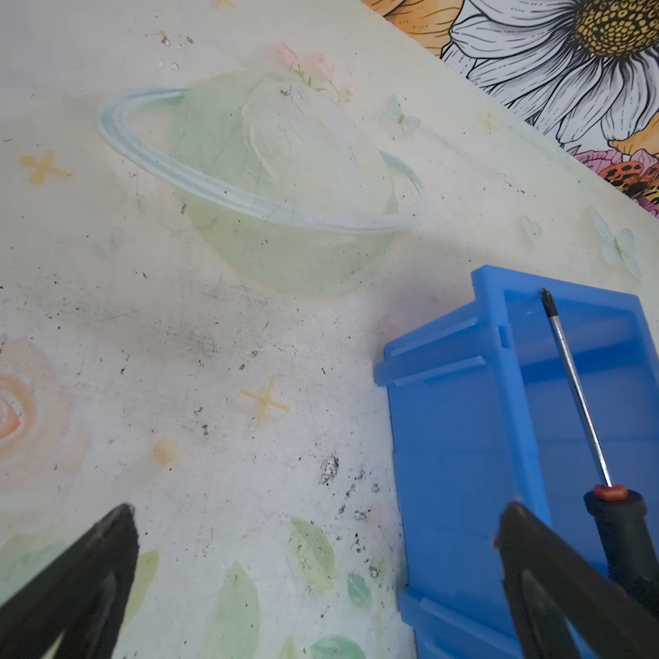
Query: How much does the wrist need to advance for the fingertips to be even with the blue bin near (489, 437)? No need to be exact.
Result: About 8 centimeters.
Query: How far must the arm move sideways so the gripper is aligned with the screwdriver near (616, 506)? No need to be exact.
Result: 15 centimeters right.
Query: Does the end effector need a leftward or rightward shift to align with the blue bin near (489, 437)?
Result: Right.
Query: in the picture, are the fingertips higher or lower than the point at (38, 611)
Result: Higher.
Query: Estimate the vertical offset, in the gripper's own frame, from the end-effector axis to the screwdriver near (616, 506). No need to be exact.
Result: 7 centimeters down.
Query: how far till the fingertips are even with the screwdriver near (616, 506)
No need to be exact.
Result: About 6 centimeters.
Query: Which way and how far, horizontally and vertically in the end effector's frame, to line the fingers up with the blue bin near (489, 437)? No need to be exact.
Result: 9 centimeters right, then 5 centimeters down.
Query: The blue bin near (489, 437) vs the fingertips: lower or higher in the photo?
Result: Higher.
